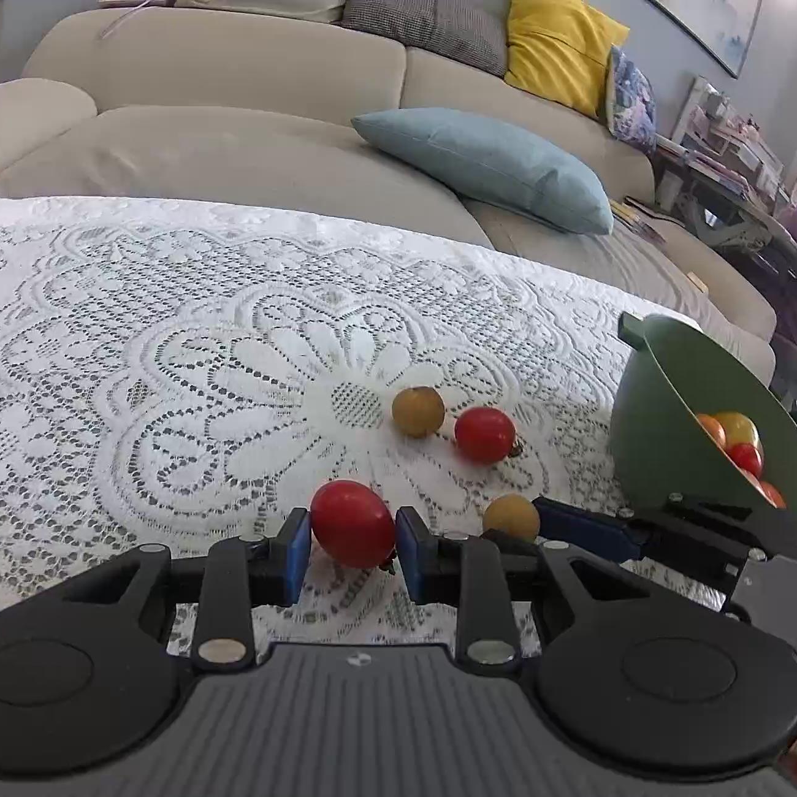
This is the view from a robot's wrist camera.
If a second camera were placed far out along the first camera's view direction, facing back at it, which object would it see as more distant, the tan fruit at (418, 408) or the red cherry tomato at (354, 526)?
the red cherry tomato
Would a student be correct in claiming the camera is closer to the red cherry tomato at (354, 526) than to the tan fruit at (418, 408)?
yes
